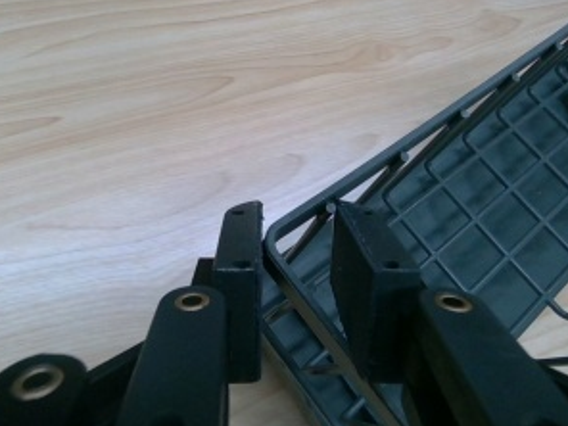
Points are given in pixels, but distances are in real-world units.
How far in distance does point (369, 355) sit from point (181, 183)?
15.4cm

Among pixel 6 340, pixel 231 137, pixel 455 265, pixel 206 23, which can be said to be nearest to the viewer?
pixel 6 340

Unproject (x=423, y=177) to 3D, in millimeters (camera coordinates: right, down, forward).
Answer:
(71, -18, 217)

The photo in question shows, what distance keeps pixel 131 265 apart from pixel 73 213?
0.127 feet

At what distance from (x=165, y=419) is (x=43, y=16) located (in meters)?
0.270

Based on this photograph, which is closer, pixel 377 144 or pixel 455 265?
pixel 455 265

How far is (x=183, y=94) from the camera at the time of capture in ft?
0.769

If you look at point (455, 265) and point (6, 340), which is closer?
point (6, 340)

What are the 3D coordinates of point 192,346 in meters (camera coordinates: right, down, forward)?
(-0.013, 0.019, 0.060)

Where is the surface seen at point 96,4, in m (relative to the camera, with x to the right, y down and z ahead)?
(-0.116, -0.129, 0.249)

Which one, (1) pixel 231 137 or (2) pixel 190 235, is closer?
(2) pixel 190 235

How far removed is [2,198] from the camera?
0.189 m

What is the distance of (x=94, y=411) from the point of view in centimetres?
5.9

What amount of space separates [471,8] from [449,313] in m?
0.321

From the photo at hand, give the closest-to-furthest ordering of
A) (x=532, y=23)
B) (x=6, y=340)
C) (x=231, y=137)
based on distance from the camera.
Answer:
(x=6, y=340)
(x=231, y=137)
(x=532, y=23)

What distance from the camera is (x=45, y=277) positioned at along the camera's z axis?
179 millimetres

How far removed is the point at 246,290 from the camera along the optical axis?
0.253 feet

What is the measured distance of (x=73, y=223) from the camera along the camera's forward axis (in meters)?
0.192

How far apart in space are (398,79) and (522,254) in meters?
0.129

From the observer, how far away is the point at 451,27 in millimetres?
304

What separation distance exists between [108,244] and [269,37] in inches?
6.48

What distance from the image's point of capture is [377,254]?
8.1 cm

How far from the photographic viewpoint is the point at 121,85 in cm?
22.9
